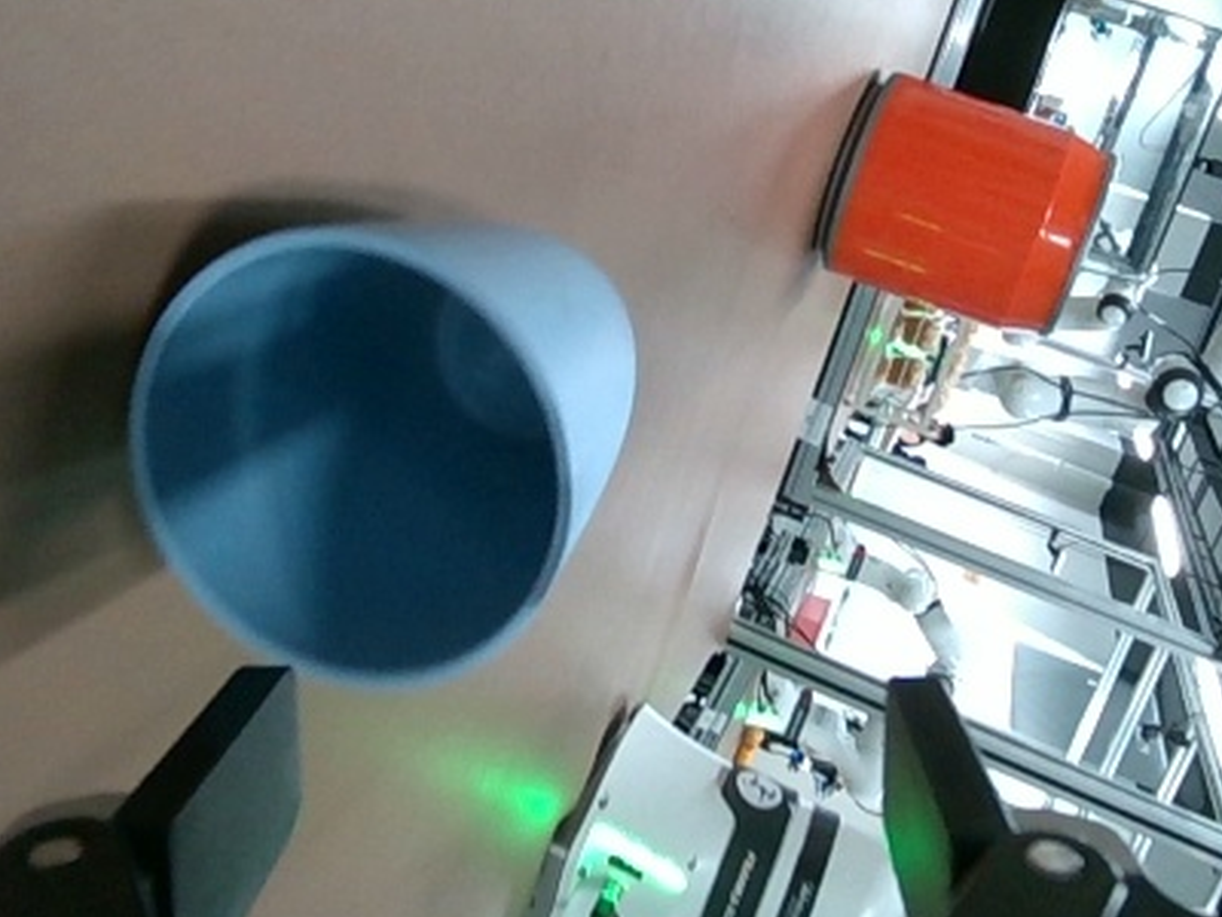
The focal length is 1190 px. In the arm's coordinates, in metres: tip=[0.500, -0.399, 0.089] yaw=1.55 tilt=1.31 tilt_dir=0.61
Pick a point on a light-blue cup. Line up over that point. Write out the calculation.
Light-blue cup: at (383, 411)
Where the gripper would land: (43, 503)
Error right in the image ≈ 0.059 m
Error up in the image ≈ -0.061 m (as if seen from straight overhead; perspective puts the point's pixel above the landing spot)
Image right, in the arm's axes = (cos(yaw), sin(yaw)) = (cos(1.55), sin(1.55)) = (0.021, 1.000)
Image up, in the arm's axes = (-sin(yaw), cos(yaw)) = (-1.000, 0.021)
Move = error right × image right + error up × image up = 0.059 × (0.021, 1.000) + (-0.061) × (-1.000, 0.021) = (0.062, 0.058) m
New position = tip + move = (0.500, -0.399) + (0.062, 0.058) = (0.562, -0.341) m
Length of the move = √(0.062² + 0.058²) = 0.085 m
Lined up to begin with (within 0.02 m)? 0.085 ≥ 0.02, so no
